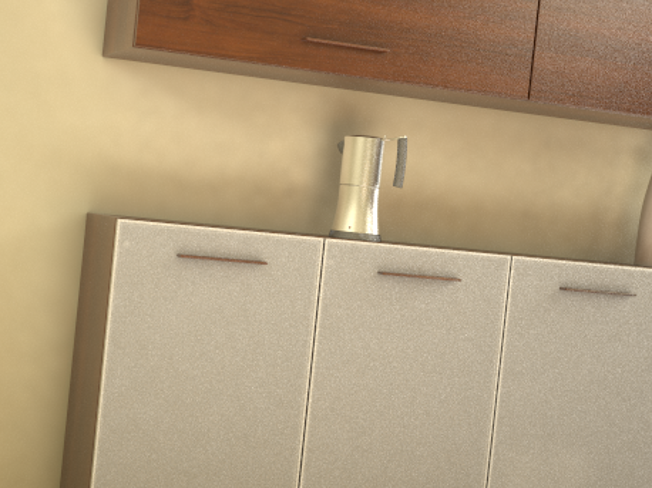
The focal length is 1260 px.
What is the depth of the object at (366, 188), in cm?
361.1
